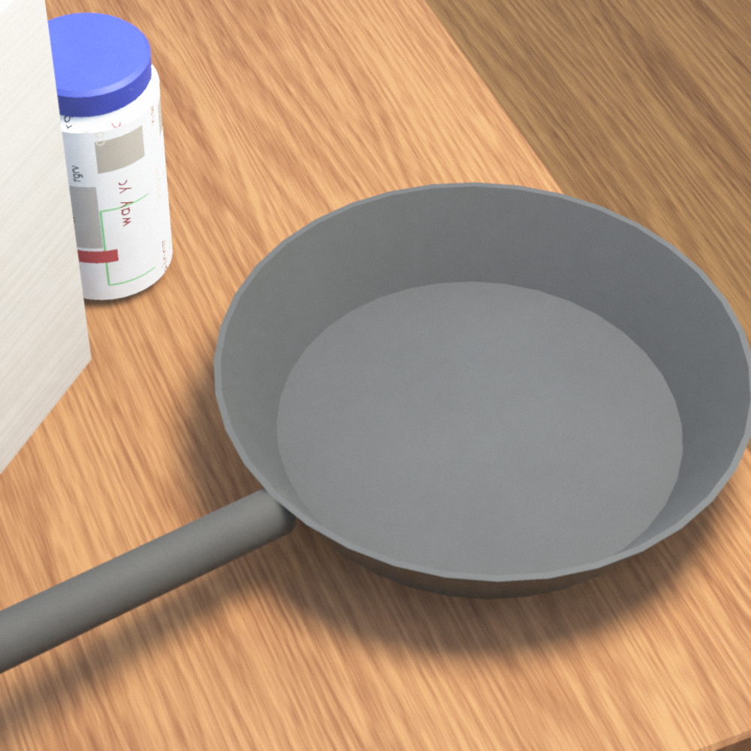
Question: farther from camera: the spot at column 680, row 445 or the spot at column 746, row 321?
Answer: spot at column 746, row 321

Question: farther from camera: the spot at column 567, row 122 or the jar at column 112, row 152?
Answer: spot at column 567, row 122

Question: farther from camera: the spot at column 576, row 357 or the spot at column 82, row 585?
Answer: spot at column 576, row 357

Question: Taking depth into account, what's the distance between the jar at column 112, row 152 and the pan at column 453, row 403? [mm] No need to be exact. Number only.
Answer: 193

Question: Please estimate how far the spot at column 737, row 734 lies from the spot at column 378, row 498. [mm] No need to be exact. Number only.
Answer: 186

